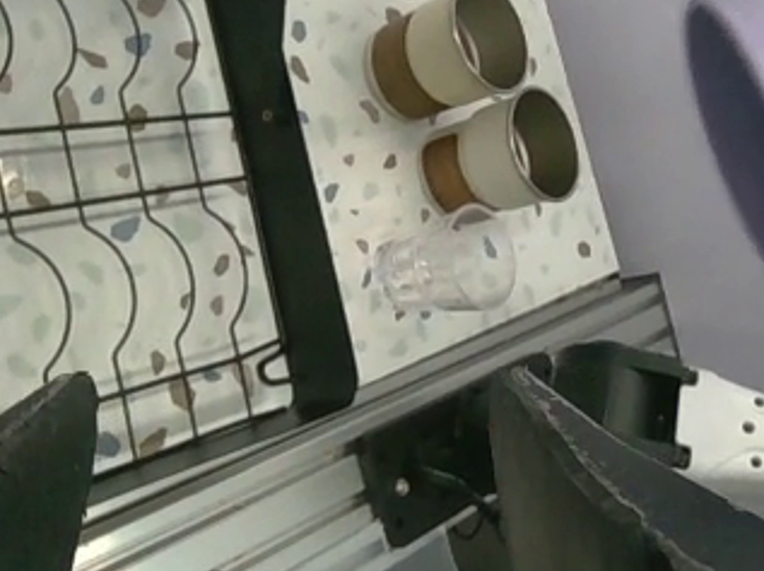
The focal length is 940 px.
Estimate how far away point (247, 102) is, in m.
0.503
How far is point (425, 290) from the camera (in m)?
0.599
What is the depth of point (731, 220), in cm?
77.6
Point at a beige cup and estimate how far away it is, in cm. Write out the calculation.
Pixel: (507, 160)
Edge pixels: (423, 165), (573, 140)
Apparent size = √((573 - 423)² + (165 - 140)²) = 152 px
True size ≈ 10.4 cm
Distance = focal length × true size / apparent size = 940 × 10.4 / 152 = 64.3 cm
